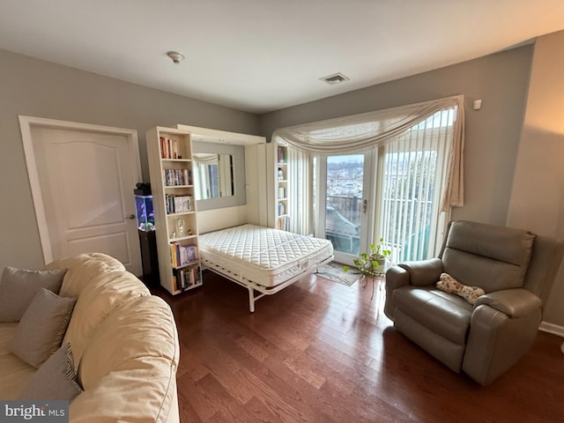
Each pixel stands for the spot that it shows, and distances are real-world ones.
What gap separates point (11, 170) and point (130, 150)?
3.43 feet

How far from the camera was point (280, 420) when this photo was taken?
4.51ft

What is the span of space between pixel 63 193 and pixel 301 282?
9.85 ft

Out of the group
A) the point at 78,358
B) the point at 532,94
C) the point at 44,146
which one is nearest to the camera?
the point at 78,358

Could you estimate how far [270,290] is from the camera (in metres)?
2.27

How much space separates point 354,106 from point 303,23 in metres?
1.62

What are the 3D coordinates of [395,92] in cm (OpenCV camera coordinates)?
(137, -144, 276)

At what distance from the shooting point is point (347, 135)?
10.4ft

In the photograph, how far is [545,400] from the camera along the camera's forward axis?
149 centimetres

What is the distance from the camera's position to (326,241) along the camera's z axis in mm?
3008

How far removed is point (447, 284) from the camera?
6.61 feet

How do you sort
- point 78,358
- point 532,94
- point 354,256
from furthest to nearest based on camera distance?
point 354,256, point 532,94, point 78,358

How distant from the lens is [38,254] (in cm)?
237

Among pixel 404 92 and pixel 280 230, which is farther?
pixel 280 230

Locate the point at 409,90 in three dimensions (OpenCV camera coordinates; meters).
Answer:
(1.49, -1.42, 2.67)

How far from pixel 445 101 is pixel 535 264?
1700 mm

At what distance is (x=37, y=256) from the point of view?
7.75 feet

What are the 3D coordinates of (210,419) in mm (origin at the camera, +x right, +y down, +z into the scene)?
(-437, 1269, 1388)

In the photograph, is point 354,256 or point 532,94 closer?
point 532,94

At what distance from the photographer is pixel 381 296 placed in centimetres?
273

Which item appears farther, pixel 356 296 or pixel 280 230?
pixel 280 230

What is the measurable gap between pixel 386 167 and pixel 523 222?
1403 mm

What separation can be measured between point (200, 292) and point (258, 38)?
2818 mm
